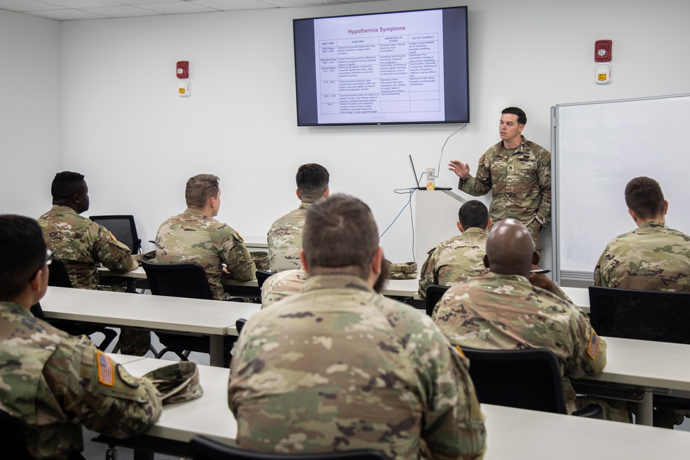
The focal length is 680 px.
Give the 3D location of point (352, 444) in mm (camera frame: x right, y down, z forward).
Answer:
(15, 394, 1242)

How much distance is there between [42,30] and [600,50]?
5.99 metres

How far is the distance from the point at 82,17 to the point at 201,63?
5.29 ft

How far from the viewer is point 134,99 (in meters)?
7.70

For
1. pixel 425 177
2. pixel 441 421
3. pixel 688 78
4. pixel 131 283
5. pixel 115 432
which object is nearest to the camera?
pixel 441 421

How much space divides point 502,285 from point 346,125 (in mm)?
4695

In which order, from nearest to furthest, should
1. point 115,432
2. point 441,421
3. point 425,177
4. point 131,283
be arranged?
point 441,421 < point 115,432 < point 131,283 < point 425,177

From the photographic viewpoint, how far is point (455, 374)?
1.36 metres

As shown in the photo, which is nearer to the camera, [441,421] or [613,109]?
[441,421]

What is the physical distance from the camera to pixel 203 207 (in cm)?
407

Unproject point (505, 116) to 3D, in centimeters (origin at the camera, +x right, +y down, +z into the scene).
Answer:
(138, -98, 581)

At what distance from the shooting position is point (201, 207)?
407cm

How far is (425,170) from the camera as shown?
639cm

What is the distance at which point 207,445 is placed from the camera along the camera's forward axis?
49.3 inches

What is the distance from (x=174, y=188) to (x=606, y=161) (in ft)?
15.2

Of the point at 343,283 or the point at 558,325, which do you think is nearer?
the point at 343,283

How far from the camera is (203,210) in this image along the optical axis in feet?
13.4

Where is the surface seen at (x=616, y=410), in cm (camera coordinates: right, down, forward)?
(97, 65, 243)

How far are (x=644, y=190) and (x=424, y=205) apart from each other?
236 cm

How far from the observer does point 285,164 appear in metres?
7.00

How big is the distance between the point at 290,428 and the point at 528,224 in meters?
4.90

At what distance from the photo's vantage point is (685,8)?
17.6ft

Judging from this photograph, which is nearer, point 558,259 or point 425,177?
point 558,259
